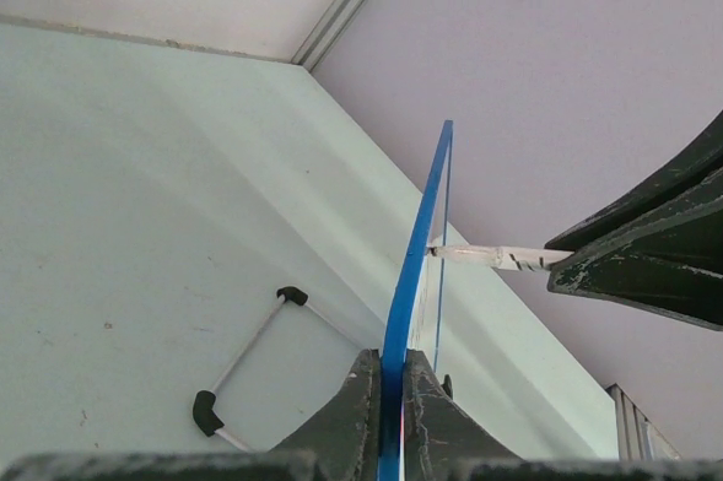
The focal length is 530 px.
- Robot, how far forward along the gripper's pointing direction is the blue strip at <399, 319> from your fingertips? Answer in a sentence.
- Measured along the approach axis, the fingertips are short of the blue strip at <399, 319> by 6 mm.
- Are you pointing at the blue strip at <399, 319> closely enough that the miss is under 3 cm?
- Yes.
